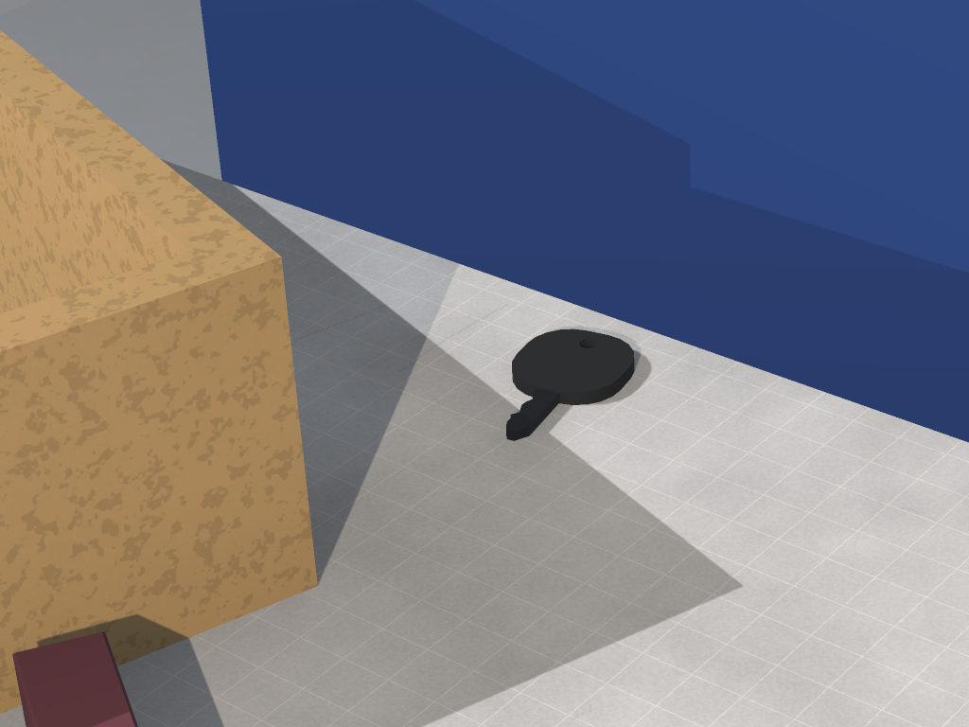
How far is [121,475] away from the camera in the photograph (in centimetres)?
48.6

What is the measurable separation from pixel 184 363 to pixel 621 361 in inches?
5.23

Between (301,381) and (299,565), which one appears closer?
(299,565)

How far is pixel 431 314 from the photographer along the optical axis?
2.013ft

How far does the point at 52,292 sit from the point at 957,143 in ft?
1.54

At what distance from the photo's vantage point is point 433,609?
1.688 feet

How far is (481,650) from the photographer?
502 millimetres

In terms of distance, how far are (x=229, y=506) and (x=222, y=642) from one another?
0.090ft

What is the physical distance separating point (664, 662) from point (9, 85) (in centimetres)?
18.8

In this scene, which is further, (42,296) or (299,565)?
(42,296)

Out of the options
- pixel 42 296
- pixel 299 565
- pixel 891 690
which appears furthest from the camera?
pixel 42 296

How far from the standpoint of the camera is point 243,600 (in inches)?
20.25

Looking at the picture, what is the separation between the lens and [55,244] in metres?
0.56

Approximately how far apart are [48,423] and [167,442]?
0.03 meters

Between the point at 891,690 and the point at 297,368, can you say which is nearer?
the point at 891,690

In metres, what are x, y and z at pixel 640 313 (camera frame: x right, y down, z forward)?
(0.065, -0.021, 1.093)

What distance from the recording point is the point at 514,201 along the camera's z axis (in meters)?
1.11

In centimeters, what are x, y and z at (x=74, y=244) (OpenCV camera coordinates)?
(-8.5, -2.5, 54.6)

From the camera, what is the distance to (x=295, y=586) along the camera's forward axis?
1.707 ft

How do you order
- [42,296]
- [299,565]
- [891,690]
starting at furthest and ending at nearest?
[42,296] → [299,565] → [891,690]

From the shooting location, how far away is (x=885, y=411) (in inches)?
40.50

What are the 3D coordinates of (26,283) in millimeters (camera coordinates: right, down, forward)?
(-102, -18, 584)

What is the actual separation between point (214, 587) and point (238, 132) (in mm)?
722
